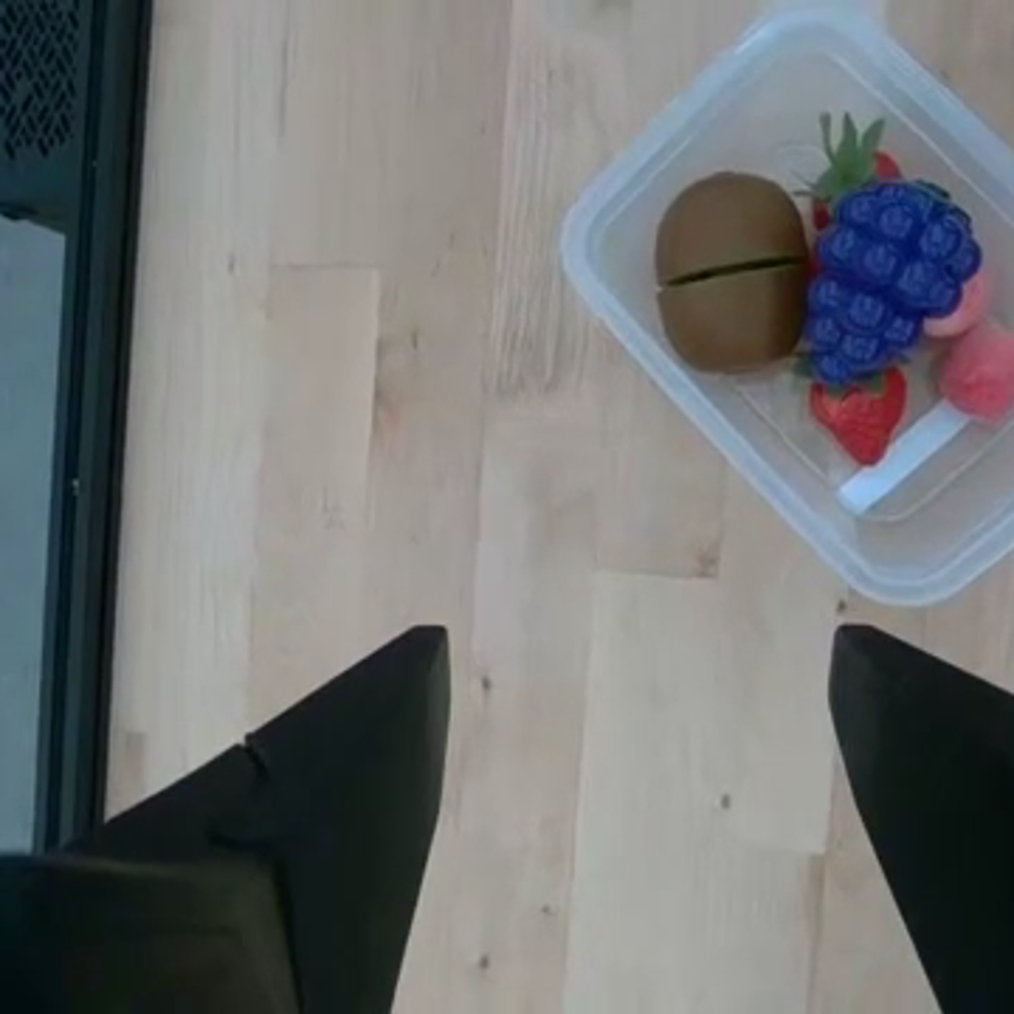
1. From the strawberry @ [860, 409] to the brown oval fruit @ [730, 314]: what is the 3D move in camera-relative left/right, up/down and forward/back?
left: 4 centimeters; up: 3 centimeters; back: 1 centimeter
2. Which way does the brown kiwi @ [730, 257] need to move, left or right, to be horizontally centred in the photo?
left
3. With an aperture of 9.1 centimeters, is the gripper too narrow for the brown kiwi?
no
